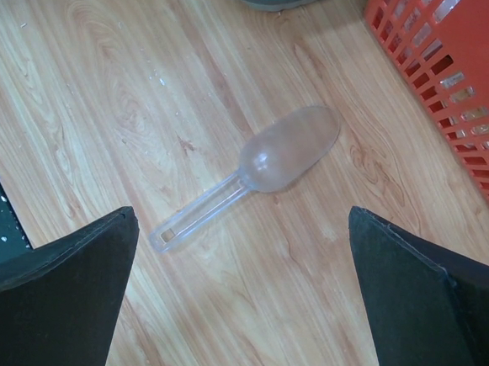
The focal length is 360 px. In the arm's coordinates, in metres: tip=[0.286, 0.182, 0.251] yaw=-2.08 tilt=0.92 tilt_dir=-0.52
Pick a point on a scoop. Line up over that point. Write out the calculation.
Scoop: pixel (284, 150)
Where the gripper would land: (239, 200)
Error right in the image ≈ 0.047 m
Error up in the image ≈ 0.051 m
Image right, in the arm's axes = (cos(yaw), sin(yaw)) = (cos(-2.08), sin(-2.08)) = (-0.487, -0.873)
Image up, in the arm's axes = (-sin(yaw), cos(yaw)) = (0.873, -0.487)
Move = error right × image right + error up × image up = 0.047 × (-0.487, -0.873) + 0.051 × (0.873, -0.487) = (0.022, -0.066) m
Target = tip + move = (0.286, 0.182) + (0.022, -0.066) = (0.308, 0.116) m
Distance to move = √(0.022² + (-0.066)²) = 0.070 m
Lined up already (within 0.02 m)? 0.070 ≥ 0.02, so no
